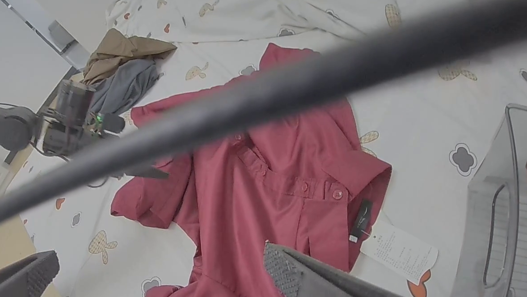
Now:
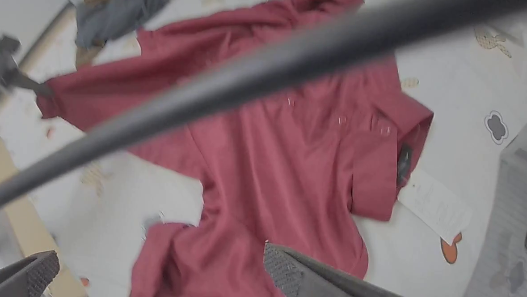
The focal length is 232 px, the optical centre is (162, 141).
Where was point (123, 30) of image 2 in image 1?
[119, 109]
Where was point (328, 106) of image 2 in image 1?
[292, 174]
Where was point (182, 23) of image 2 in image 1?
[170, 99]
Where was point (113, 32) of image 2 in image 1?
[110, 111]
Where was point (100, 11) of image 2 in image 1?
[98, 91]
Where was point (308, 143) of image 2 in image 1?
[277, 209]
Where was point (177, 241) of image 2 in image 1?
out of view
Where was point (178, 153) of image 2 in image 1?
[170, 224]
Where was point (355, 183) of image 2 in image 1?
[311, 245]
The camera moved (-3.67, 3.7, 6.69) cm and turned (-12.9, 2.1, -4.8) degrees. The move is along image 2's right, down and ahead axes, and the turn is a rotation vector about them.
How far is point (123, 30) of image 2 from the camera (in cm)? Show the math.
Same point in image 1: (119, 109)
Lens distortion: too large to triangulate
Depth ≈ 67.0 cm
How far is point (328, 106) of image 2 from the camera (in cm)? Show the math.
Same point in image 1: (292, 174)
Lens distortion: too large to triangulate
Depth ≈ 26.2 cm
